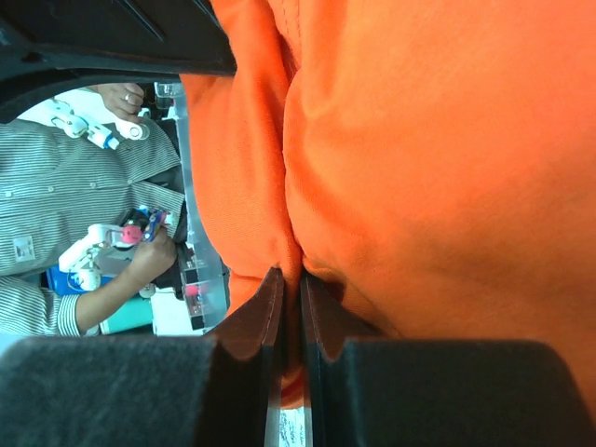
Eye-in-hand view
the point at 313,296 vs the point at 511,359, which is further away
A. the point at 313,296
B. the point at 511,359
A
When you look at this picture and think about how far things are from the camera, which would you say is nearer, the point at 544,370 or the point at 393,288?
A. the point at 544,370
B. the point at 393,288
A
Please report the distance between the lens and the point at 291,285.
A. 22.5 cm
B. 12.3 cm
B
